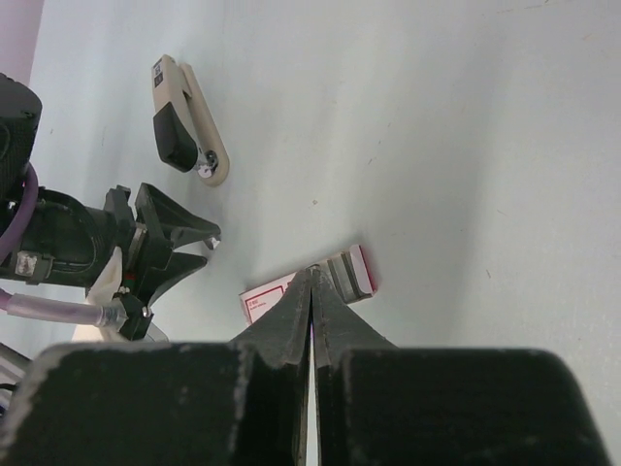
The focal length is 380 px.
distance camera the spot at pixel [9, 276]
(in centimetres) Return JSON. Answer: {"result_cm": 23.0}
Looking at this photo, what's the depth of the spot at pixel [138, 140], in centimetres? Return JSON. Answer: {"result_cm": 45.5}
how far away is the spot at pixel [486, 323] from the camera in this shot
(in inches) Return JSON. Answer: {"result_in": 9.6}
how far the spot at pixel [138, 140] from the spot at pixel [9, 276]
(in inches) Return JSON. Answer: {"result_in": 10.5}
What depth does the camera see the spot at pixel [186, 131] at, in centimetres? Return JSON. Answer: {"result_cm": 34.6}
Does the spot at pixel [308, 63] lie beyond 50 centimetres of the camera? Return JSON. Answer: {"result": false}
